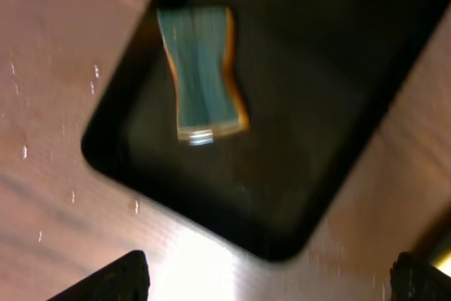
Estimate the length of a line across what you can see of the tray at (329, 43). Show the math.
True span ≈ 20.0 cm
Edge pixels: (145, 12), (371, 133)
Span in the image = √((371 - 145)² + (133 - 12)²) = 256 px
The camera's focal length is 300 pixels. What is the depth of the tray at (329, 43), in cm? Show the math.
Depth = focal length · true span / span in the image = 300 · 20.0 / 256 = 23.4 cm
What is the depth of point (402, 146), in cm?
26.3
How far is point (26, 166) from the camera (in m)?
0.266
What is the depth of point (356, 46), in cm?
25.2
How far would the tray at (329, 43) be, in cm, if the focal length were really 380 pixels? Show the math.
Depth = focal length · true span / span in the image = 380 · 20.0 / 256 = 29.7 cm
